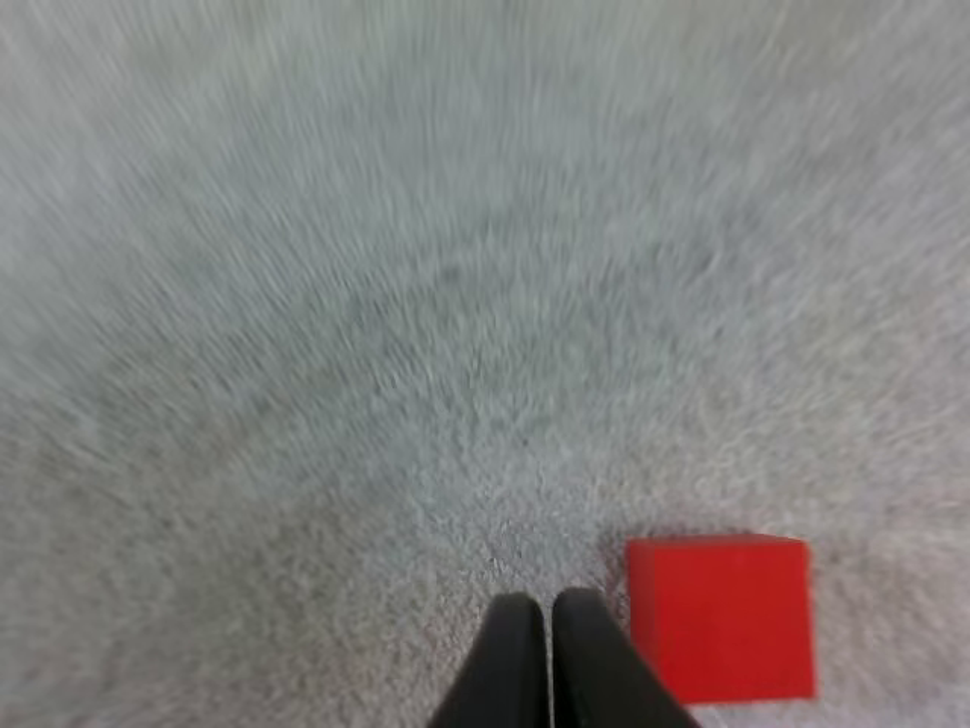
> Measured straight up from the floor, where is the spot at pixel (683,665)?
Its height is 3.9 cm.
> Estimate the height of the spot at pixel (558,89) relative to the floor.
It's 0.0 cm up.
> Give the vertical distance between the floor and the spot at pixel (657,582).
Its height is 3.9 cm.
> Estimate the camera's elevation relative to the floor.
The camera is at 27.2 cm.
